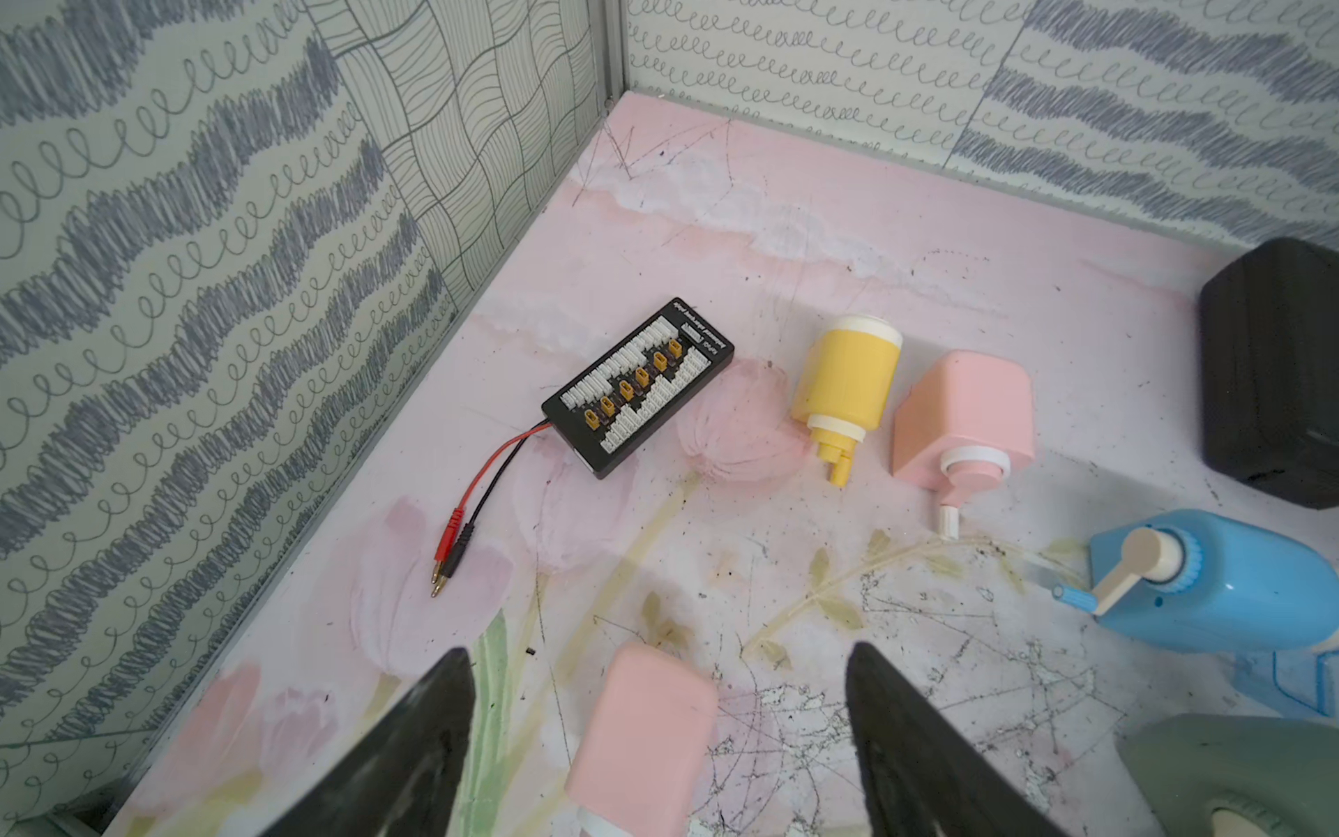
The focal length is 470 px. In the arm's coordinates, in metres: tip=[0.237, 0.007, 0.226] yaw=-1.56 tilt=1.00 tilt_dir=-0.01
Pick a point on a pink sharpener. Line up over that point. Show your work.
Pink sharpener: at (641, 732)
Spot straight below the gripper: (654, 686)
Offset right in the image ≈ -0.005 m
Offset up in the image ≈ -0.016 m
Image right, in the arm's axes = (cos(yaw), sin(yaw)) = (cos(-1.56), sin(-1.56)) = (0.011, -1.000)
Image up, in the arm's axes = (-sin(yaw), cos(yaw)) = (1.000, 0.011)
Move = offset right × image right + offset up × image up = -0.005 × (0.011, -1.000) + (-0.016) × (1.000, 0.011) = (-0.016, 0.005) m
New position = tip + move = (0.237, 0.007) + (-0.016, 0.005) = (0.221, 0.012) m
Distance to move = √((-0.016)² + 0.005²) = 0.017 m
Lined up already (within 0.02 m)? 0.017 < 0.02, so yes
